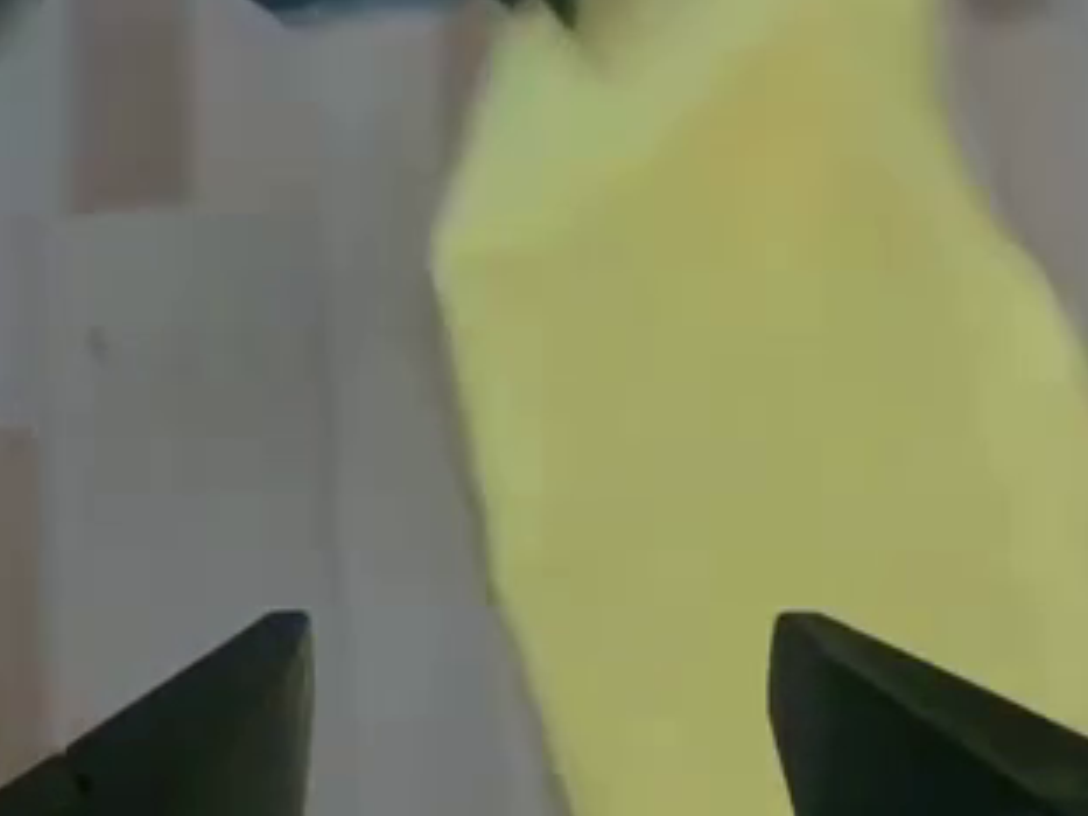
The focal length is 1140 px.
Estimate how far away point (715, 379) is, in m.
0.354
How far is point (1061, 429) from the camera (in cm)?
34.0
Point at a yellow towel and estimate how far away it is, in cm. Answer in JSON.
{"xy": [792, 429], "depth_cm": 34.8}
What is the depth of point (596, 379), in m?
0.358
